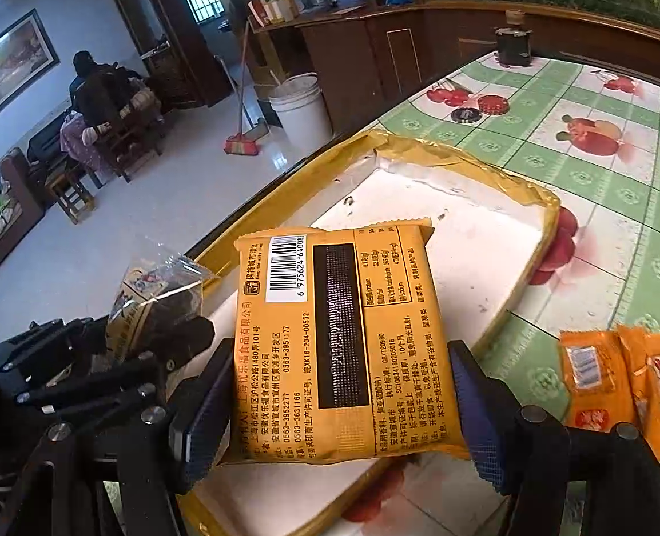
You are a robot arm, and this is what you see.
Of the surface at (x=283, y=138) and the surface at (x=456, y=478), the camera is closer to the surface at (x=456, y=478).
The extra depth of the surface at (x=191, y=158) over the surface at (x=366, y=127) is 6.9 feet.
Between the surface at (x=396, y=108) and the surface at (x=163, y=39), the more distant from the lens is the surface at (x=163, y=39).
The distance separating the surface at (x=163, y=39) and the surface at (x=191, y=158) is roughly 7.4 feet.
The segment joining the surface at (x=366, y=127) and the surface at (x=283, y=138) has a length of 6.4 feet.
Measured point to point, the surface at (x=396, y=108) and the surface at (x=281, y=149) are 5.9 feet apart.
The distance from the camera to the surface at (x=281, y=149) is 6.8 feet.
